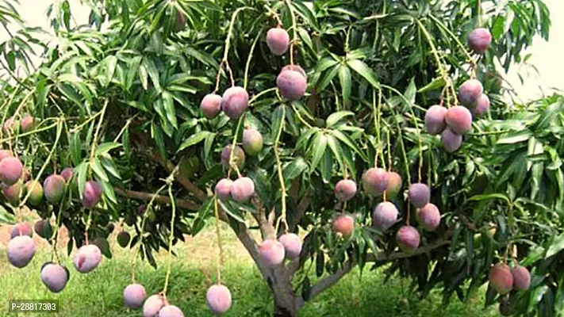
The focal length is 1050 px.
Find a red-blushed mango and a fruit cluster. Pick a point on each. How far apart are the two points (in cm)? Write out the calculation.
Red-blushed mango: at (235, 101), depth ≈ 315.7 cm
Fruit cluster: at (467, 99), depth ≈ 335.8 cm
Gap in the image plane ≈ 73.4 cm
Depth gap = 335.8 - 315.7 = 20.1 cm
Straight-line distance = sqrt(gap in the image plane^2 + depth gap^2) = sqrt(73.4^2 + 20.1^2) = 76.1 cm
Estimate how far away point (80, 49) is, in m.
3.88
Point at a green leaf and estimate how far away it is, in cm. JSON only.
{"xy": [489, 197], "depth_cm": 365.4}
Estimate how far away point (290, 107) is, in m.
3.40
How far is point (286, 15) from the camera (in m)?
3.38
